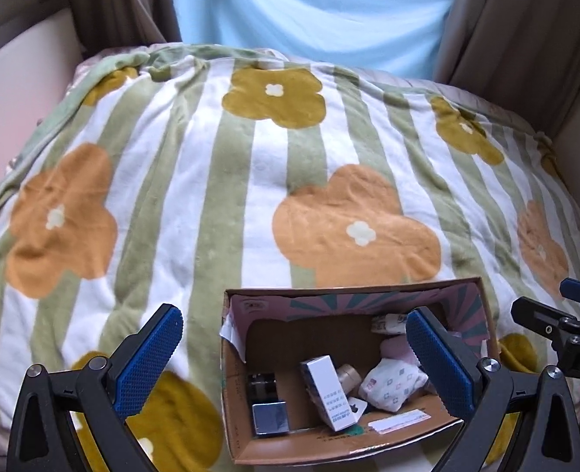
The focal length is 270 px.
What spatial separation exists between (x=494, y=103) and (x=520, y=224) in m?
0.610

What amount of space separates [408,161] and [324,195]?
0.239 metres

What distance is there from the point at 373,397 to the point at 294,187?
35.1 cm

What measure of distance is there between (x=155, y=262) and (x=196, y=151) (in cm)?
22.9

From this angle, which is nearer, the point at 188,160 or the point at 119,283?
the point at 119,283

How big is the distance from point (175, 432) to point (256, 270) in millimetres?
251

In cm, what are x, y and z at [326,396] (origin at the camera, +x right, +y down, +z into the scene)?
(4.0, 17.5, 24.9)

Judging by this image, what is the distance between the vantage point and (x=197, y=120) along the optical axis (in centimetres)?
49.8

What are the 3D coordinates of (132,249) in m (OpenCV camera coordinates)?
(-0.228, 0.018, 0.335)

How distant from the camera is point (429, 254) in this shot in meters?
0.413

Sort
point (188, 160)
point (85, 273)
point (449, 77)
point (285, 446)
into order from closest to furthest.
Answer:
1. point (285, 446)
2. point (85, 273)
3. point (188, 160)
4. point (449, 77)

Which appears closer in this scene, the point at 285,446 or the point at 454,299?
the point at 285,446

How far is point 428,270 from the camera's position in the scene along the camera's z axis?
0.394 meters

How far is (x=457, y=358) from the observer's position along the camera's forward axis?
0.066m

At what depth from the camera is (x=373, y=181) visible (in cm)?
48.8

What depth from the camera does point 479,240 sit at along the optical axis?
1.437 feet

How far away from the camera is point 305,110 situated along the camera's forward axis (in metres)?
0.565

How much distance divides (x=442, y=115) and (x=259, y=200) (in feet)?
2.044

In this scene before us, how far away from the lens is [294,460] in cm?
17.5

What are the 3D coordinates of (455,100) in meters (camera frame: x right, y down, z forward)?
(0.567, -0.474, 0.696)

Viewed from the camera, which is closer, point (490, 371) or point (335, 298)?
point (490, 371)

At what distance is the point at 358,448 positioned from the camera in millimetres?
182

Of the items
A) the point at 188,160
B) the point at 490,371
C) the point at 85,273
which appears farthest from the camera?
the point at 188,160
